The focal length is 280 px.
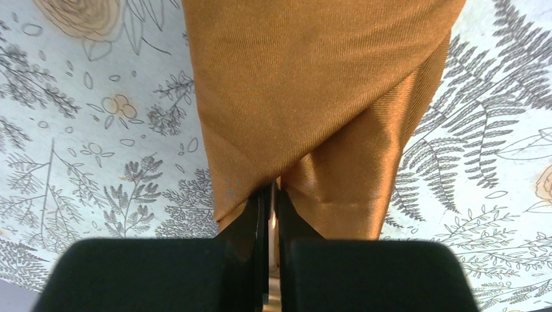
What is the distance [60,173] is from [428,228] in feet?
0.77

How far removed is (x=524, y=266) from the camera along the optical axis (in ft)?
0.57

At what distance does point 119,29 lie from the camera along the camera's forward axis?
11.5cm

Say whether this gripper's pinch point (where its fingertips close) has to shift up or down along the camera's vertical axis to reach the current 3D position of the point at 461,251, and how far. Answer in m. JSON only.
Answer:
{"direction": "down", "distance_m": 0.039}

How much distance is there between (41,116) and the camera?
0.15 m

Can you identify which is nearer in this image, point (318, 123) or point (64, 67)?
point (318, 123)

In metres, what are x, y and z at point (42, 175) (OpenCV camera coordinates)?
(-0.157, 0.011, 0.185)

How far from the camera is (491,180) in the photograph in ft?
0.45

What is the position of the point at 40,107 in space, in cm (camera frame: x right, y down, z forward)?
(-12.7, -2.8, 14.8)

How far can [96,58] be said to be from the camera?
125 mm

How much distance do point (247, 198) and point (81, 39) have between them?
10.1 cm

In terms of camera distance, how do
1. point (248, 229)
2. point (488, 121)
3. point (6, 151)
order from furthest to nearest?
point (6, 151) > point (488, 121) > point (248, 229)

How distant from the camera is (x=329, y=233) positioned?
148 millimetres

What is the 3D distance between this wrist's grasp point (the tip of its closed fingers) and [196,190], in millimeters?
52

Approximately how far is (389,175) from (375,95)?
0.125 ft

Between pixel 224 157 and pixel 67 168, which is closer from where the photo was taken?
pixel 224 157

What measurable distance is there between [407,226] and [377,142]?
0.08m

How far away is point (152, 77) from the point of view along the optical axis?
12.7cm

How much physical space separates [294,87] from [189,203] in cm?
11.3

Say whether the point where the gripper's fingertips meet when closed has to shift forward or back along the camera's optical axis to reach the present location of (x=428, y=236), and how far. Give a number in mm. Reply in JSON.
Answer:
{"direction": "forward", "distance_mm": 18}

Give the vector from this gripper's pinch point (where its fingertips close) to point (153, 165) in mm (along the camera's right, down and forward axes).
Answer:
(-70, -15, 14)

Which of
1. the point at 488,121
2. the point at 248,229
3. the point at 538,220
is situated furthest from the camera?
the point at 538,220

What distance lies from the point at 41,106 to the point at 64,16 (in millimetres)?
59

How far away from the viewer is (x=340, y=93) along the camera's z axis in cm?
10.4

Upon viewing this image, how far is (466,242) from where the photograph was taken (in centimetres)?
16.7

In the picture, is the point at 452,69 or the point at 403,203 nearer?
the point at 452,69

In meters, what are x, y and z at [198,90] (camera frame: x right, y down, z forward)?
(-0.033, -0.029, 0.119)
